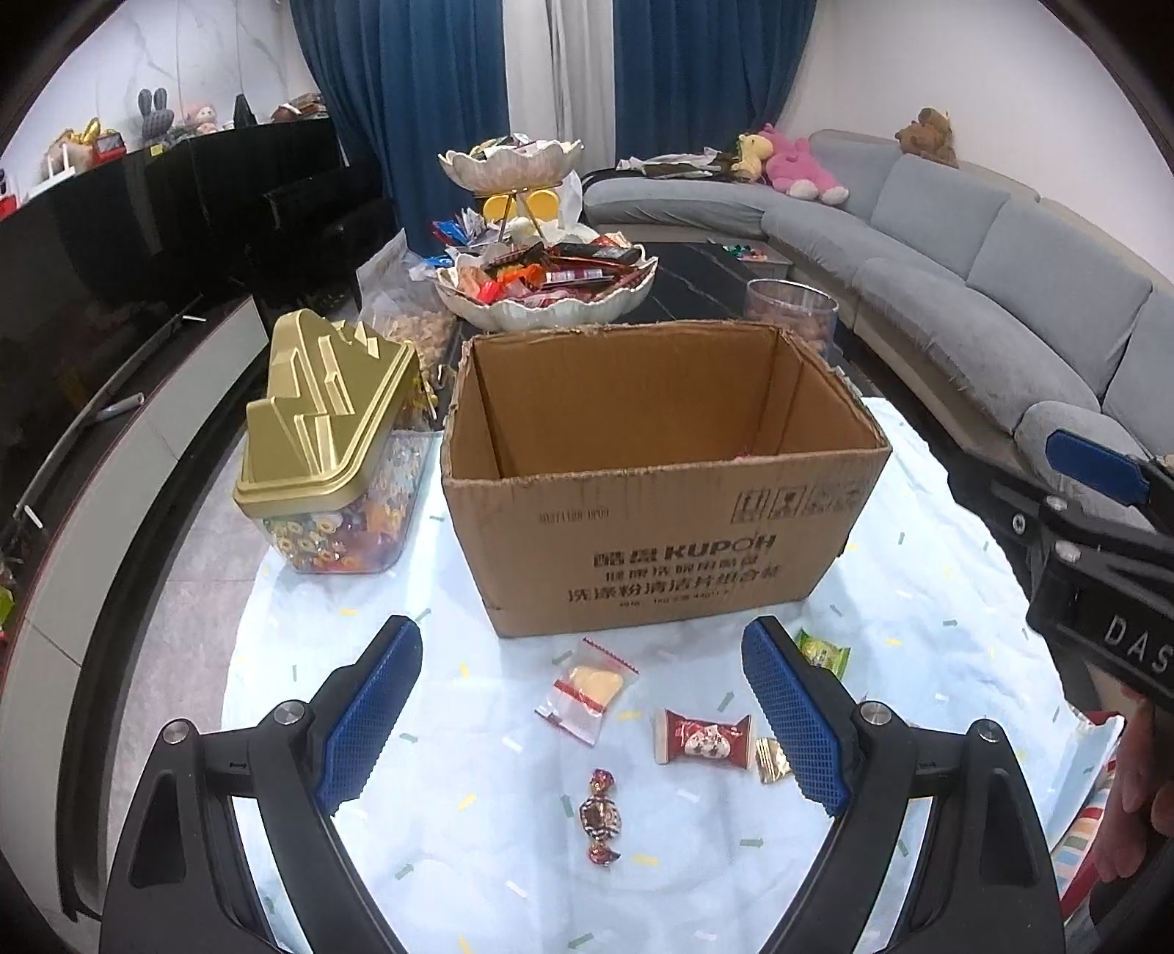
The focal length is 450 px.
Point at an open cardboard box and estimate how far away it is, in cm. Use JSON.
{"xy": [661, 514], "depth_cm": 21.2}
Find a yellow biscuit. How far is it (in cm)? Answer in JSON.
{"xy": [588, 690], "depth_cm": 26.3}
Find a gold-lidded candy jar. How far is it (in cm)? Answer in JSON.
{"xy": [331, 448], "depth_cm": 27.7}
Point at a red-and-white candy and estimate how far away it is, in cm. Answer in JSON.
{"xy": [703, 738], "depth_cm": 23.1}
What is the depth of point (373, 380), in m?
0.338
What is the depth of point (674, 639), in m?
0.293
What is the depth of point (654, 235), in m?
1.659
